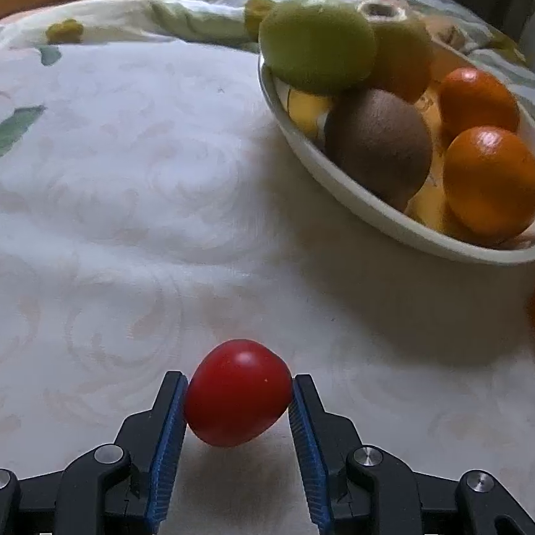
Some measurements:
1. In the real world, how wide is the red tomato?
3.5 centimeters.
2. depth check: the cloth at (136,219) vs the red tomato, which is farther
The cloth.
3. distance from camera to the kiwi at (377,135)?
14.2 centimeters.
